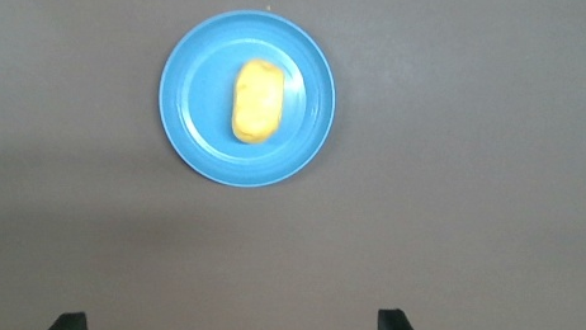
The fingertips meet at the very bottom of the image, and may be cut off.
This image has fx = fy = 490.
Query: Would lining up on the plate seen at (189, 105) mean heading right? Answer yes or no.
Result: No.
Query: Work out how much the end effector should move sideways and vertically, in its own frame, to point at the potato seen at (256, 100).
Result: The gripper should go 0.5 cm right and 6.0 cm up.
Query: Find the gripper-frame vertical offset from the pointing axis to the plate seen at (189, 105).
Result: For the arm to point straight at the plate seen at (189, 105), its up/down shift in the gripper's own frame is 5.2 cm up.
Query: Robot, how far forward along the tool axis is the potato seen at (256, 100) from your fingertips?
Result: Roughly 36.6 cm ahead of the tips.
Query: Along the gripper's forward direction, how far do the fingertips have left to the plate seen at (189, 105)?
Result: About 40.8 cm, forward only.
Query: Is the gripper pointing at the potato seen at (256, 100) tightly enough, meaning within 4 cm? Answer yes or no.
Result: No.
